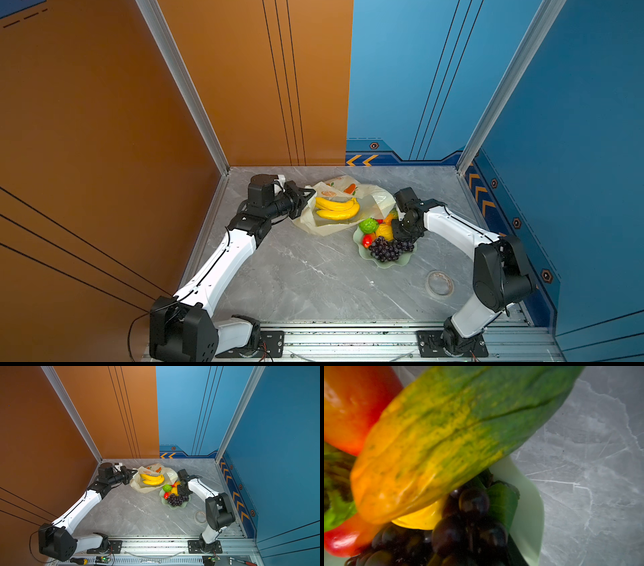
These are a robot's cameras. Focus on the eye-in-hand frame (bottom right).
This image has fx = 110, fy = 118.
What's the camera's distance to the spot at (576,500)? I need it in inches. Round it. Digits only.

6

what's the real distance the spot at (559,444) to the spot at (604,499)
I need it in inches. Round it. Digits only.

4

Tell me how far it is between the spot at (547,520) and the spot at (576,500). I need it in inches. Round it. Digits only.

2

